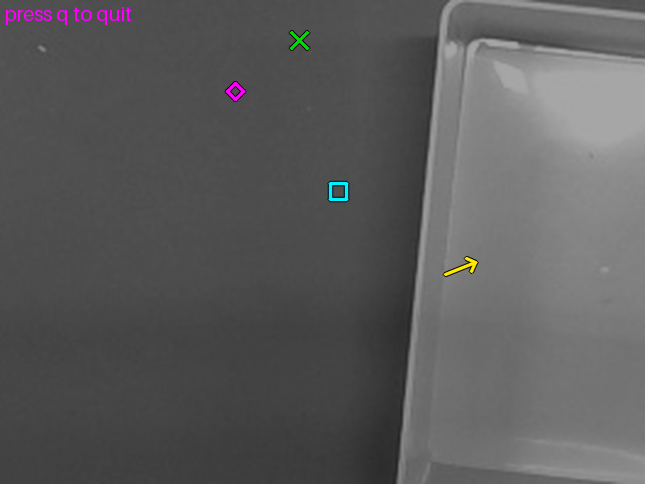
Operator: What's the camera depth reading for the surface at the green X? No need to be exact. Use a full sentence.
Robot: The surface at the green X has a depth from the camera of 66cm.
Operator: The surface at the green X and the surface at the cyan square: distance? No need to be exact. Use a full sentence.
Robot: The actual distance between the surface at the green X and the surface at the cyan square is close to 10cm.
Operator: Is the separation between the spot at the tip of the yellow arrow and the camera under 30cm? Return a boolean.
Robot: false
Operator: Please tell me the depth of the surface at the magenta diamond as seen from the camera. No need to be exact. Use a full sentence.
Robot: The distance between the camera and the surface at the magenta diamond comes out to 67cm.
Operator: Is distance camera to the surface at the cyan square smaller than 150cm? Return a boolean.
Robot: true
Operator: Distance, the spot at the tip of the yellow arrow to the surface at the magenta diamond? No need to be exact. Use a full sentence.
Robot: Between the spot at the tip of the yellow arrow and the surface at the magenta diamond, the distance is 20cm.
